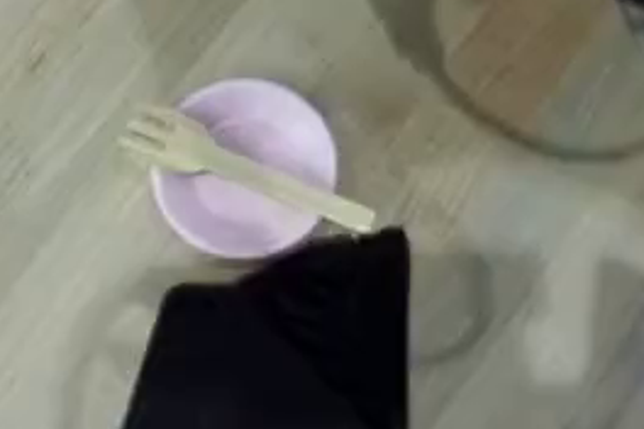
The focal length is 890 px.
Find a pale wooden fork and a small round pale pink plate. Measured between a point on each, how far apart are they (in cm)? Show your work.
Pale wooden fork: at (167, 137), depth ≈ 37.7 cm
Small round pale pink plate: at (259, 120), depth ≈ 39.2 cm
Offset across the image ≈ 3.8 cm
Depth offset = 39.2 - 37.7 = 1.5 cm
Total distance = √(offset across the image² + depth offset²) = √(3.8² + 1.5²) = 4.1 cm
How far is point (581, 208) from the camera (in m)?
0.404
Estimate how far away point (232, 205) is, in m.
0.386
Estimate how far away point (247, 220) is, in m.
0.386
